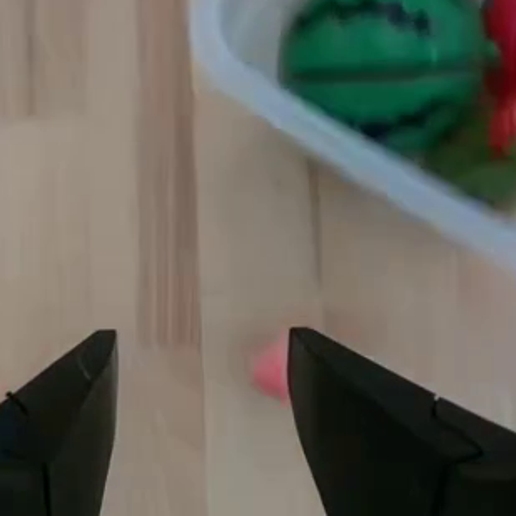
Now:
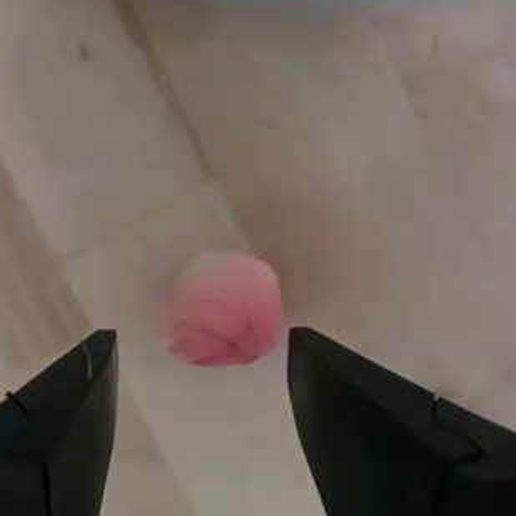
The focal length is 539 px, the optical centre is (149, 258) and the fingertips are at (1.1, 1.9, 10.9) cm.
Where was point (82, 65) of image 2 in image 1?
[272, 192]
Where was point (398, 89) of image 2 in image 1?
[453, 288]
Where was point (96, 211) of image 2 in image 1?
[238, 275]
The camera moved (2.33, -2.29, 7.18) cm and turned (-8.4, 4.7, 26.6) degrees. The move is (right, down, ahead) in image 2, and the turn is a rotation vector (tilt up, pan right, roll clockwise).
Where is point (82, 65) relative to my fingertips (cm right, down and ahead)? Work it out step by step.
In image 1: (272, 192)
Lens distortion: small
Without the rotation = (272, 192) rotated by (8.4, -4.7, -26.6) degrees = (170, 74)
Disparity in x = 170 - 82 = 88 px
Pixels from centre = 170 - 149 = 21 px
Depth = (focal length · move right - pixels from centre · move ahead) / disparity = (539 · 2.33 - 21 · 7.18) / 88 = (1255.87 - 150.78) / 88 = 1105.09 / 88 = 12.6 cm
Right of the camera = (x - centre x) · depth / focal length = (82 - 149) · 12.6 / 539 = -1.6 cm
Down from the camera = (y - centre y) · depth / focal length = (65 - 258) · 12.6 / 539 = -4.5 cm
From the fingertips = (right, down, depth) - fingertips = (-1.6, -4.5, 12.6) - (1.1, 1.9, 10.9) = (-2.7, -6.4, 1.7) cm
Is that point where the fingertips would close? no
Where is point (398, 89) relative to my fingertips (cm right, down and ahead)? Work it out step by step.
In image 1: (453, 288)
Lens distortion: small, but the parallax is too slight for a reliable depth
Estimated depth ≈ 11.6 cm
Right of the camera = (x - centre x) · depth / focal length = (398 - 149) · 11.6 / 539 = 5.4 cm
Down from the camera = (y - centre y) · depth / focal length = (89 - 258) · 11.6 / 539 = -3.6 cm
From the fingertips = (right, down, depth) - fingertips = (5.4, -3.6, 11.6) - (1.1, 1.9, 10.9) = (4.3, -5.5, 0.7) cm
Is that point where the fingertips would close? no
